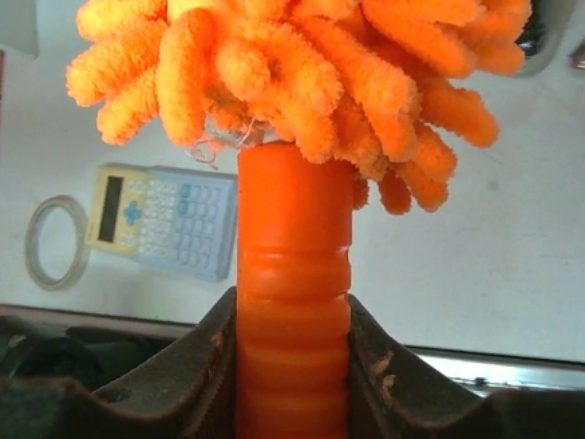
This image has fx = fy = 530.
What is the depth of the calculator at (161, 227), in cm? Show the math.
Real span ≈ 8.4 cm
Edge pixels: (155, 267), (171, 168)
Apparent span = √((171 - 155)² + (267 - 168)²) = 100 px
Distance = focal length · real span / apparent span = 530 · 8.4 / 100 = 44.5 cm
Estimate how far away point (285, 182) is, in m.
0.104
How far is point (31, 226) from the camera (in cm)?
55.5
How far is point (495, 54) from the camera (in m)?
0.114
